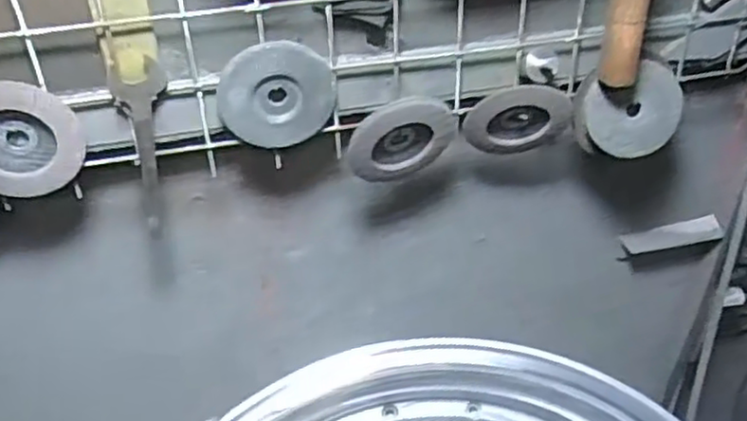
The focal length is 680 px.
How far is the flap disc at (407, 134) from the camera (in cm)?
60.0
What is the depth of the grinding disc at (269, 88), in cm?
55.5
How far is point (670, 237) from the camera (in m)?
0.806
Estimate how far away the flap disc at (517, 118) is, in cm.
62.3
